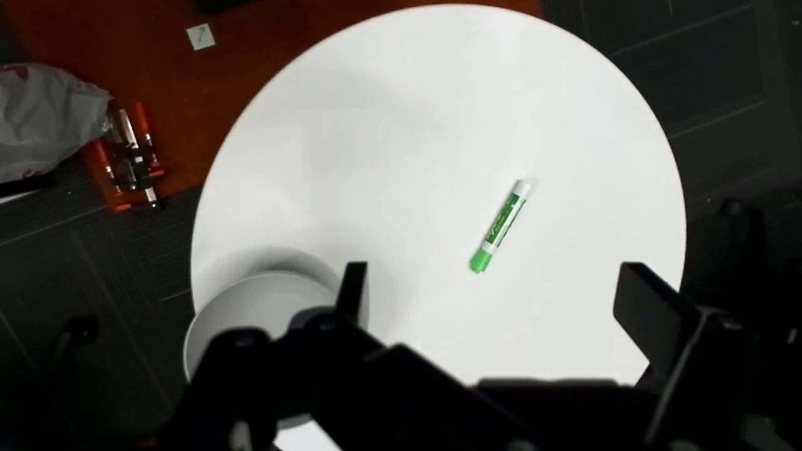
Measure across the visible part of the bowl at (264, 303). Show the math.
True size ≈ 14.4 cm
Edge pixels: (184, 344), (318, 281)
Apparent size = √((318 − 184)² + (344 − 281)²) = 148 px
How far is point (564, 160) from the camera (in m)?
0.52
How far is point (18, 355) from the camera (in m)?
1.19
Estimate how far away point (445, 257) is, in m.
0.54
